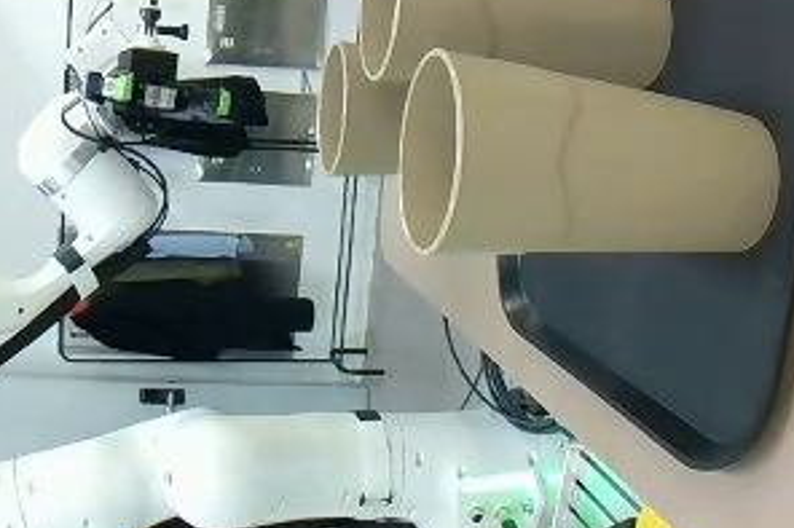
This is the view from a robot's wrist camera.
If this photo were printed mirror-reversed across a two-page spread, which page would the cups be on, left or right?
left
If a grasp were aimed at the exact centre of this view, on which side of the gripper would the cups be, left or right?
right
